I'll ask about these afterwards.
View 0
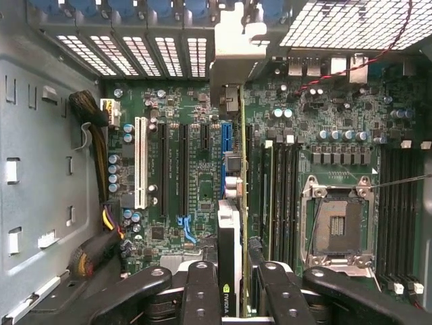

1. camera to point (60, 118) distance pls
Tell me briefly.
0.188 meters or so.
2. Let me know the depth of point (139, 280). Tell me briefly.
Roughly 0.095 meters.
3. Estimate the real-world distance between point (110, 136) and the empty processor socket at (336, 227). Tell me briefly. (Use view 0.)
approx 0.244 meters
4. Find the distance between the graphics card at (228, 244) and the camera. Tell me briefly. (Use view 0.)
Its depth is about 0.129 meters.
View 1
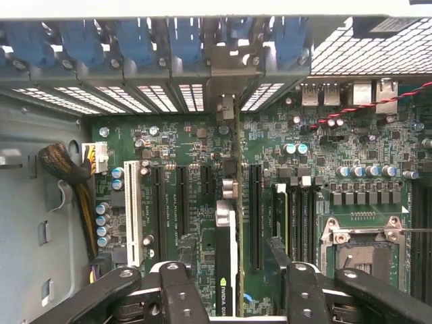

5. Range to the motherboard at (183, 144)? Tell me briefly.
0.225 meters or so.
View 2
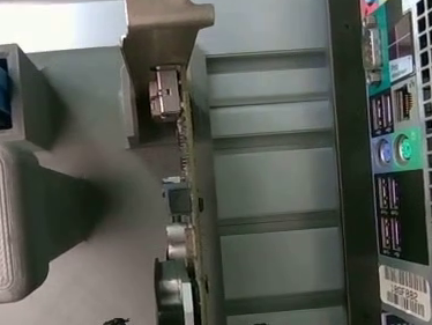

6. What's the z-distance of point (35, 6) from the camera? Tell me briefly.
Estimated at 0.218 meters.
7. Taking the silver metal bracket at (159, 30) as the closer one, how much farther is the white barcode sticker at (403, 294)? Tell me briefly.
The gap is 0.093 meters.
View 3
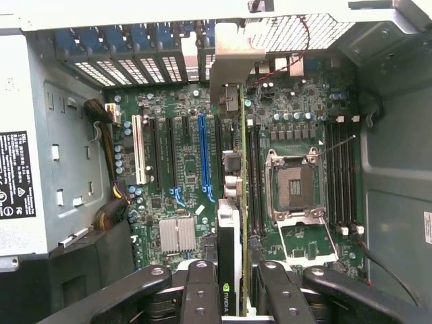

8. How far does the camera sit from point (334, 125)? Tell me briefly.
Maybe 0.346 meters.
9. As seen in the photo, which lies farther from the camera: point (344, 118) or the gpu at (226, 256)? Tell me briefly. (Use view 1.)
Point (344, 118) is farther.
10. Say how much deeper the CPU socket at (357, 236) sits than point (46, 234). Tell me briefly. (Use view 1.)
The CPU socket at (357, 236) is 0.061 meters farther back.
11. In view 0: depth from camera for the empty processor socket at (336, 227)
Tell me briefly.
That's 0.271 meters.
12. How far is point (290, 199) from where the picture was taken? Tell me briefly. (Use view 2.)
Somewhere near 0.228 meters.
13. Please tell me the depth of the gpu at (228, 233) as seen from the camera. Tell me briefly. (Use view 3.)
Somewhere near 0.129 meters.
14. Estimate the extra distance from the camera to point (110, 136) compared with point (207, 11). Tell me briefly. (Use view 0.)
Approximately 0.109 meters.
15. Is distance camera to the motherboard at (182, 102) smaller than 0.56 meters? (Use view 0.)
Yep.
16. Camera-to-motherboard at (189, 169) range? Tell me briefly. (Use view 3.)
Estimated at 0.344 meters.
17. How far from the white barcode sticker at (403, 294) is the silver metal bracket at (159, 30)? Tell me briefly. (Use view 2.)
That's roughly 0.154 meters.
